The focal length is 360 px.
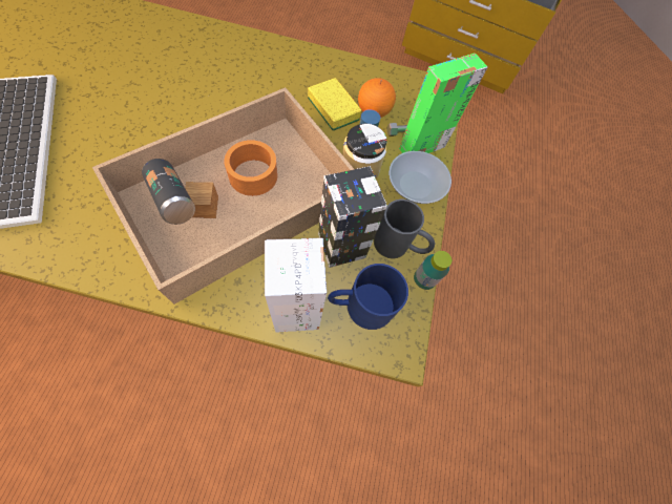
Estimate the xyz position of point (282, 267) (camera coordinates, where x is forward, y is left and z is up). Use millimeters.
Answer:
(434, 64, -18)

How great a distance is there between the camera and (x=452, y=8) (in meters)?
1.796

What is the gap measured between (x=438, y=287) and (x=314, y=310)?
1.233 metres

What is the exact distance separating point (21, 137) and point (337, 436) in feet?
4.146

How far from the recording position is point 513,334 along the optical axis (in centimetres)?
156.0

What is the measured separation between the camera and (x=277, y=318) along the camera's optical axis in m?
0.516

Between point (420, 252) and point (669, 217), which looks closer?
point (420, 252)

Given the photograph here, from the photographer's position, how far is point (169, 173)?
0.605 meters

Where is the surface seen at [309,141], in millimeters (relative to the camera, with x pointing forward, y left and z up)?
(743, 55, 228)

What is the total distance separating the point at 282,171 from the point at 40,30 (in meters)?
0.680

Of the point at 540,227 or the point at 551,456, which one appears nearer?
the point at 551,456

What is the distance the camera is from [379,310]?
62.4 centimetres

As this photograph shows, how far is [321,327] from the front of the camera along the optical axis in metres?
0.607

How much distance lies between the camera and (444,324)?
1.550 meters

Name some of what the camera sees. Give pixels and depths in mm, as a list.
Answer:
- mug (375, 295): 634 mm
- box (350, 214): 490 mm

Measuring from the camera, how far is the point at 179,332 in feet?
4.722

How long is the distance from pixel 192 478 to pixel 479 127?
2136mm

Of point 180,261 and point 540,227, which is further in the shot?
point 540,227
